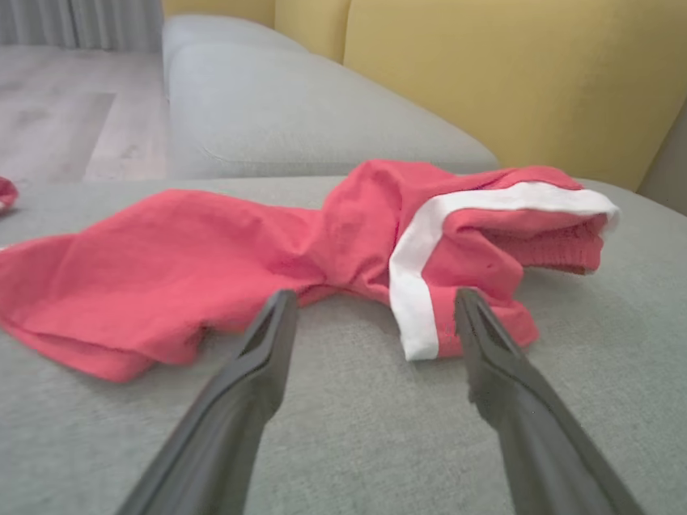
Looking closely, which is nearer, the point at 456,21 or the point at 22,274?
the point at 22,274

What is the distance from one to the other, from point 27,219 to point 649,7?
0.857 m

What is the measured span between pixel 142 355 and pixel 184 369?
0.021m

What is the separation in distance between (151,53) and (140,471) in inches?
144.91

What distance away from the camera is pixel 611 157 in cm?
72.1

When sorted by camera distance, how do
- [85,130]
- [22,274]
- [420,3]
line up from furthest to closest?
1. [85,130]
2. [420,3]
3. [22,274]

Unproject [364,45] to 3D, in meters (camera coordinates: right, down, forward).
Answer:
(0.074, -0.729, 1.369)

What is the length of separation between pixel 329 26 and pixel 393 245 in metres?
1.667

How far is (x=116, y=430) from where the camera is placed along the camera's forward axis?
0.530 feet

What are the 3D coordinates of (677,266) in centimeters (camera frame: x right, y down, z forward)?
(31.5, 0.8, 34.2)

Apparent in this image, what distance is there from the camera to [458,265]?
0.690ft

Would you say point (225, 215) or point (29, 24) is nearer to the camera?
point (225, 215)

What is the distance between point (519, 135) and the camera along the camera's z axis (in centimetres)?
74.9

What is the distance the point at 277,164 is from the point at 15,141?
1336mm

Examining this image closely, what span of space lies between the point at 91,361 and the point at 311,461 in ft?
0.345

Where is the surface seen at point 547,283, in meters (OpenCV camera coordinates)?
(0.151, 0.019, 0.281)

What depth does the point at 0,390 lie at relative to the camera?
0.170 meters

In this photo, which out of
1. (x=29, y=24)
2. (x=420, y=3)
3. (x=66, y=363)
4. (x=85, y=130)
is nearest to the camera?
(x=66, y=363)

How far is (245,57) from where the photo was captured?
1092 mm

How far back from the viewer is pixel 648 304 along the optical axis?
280mm

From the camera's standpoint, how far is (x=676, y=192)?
759 millimetres

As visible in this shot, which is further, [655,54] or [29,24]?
[29,24]

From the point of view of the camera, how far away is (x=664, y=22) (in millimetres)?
601
